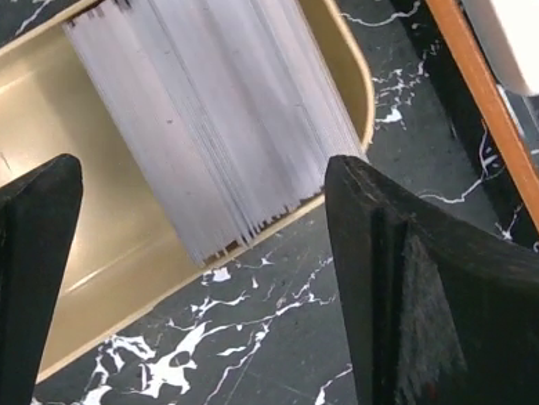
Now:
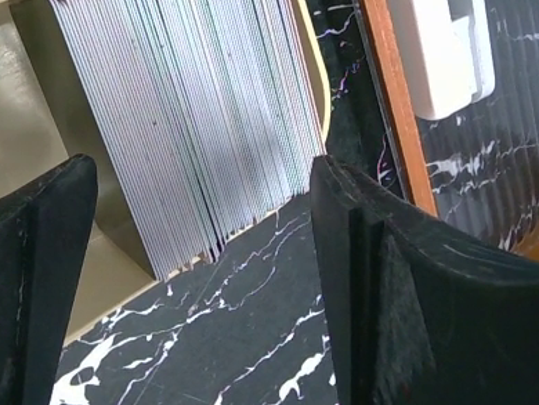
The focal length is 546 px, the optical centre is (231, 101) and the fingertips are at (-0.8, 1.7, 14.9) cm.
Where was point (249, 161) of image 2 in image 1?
[272, 150]
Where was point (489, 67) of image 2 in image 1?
out of view
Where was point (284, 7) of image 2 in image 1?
[286, 0]
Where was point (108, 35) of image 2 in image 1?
[117, 48]
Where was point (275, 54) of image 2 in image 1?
[283, 46]
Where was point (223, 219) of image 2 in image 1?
[251, 207]
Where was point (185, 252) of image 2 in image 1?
[217, 240]
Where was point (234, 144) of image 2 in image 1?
[254, 135]
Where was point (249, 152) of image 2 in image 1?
[271, 142]
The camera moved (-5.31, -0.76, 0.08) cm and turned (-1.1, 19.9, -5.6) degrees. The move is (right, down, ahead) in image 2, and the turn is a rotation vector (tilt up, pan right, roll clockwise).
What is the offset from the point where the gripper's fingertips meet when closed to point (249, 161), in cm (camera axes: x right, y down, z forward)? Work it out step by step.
Same point in image 1: (272, 150)
Lens distortion: small
With the camera's turn undone = (272, 150) rotated by (1.1, -19.9, 5.6) degrees = (74, 135)
Parallax in x = 74 - 249 = -175 px
Pixels from centre = 74 - 231 = -157 px
Depth = (focal length × move right - pixels from centre × move ahead) / parallax = (546 × (-5.31) - (-157) × 0.08) / (-175) = (-2899.26 - (-12.56)) / (-175) = -2886.7 / (-175) = 16.5 cm
Right of the camera = (x - centre x) × depth / focal length = (249 - 231) × 16.5 / 546 = 0.5 cm
Down from the camera = (y - centre y) × depth / focal length = (161 - 101) × 16.5 / 546 = 1.8 cm
From the fingertips = (right, down, depth) - fingertips = (0.5, 1.8, 16.5) - (-0.8, 1.7, 14.9) = (1.3, 0.1, 1.6) cm
Would closing now pinch that exact spot? maybe
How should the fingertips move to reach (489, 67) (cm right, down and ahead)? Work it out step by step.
Same point in image 1: out of view, so can't triangulate
Depth by eye ≈ 25.1 cm
Right of the camera = (x - centre x) × depth / focal length = (489 - 231) × 25.1 / 546 = 11.9 cm
Down from the camera = (y - centre y) × depth / focal length = (67 - 101) × 25.1 / 546 = -1.6 cm
From the fingertips = (right, down, depth) - fingertips = (11.9, -1.6, 25.1) - (-0.8, 1.7, 14.9) = (12.7, -3.3, 10.2) cm
Would closing now pinch that exact spot? no
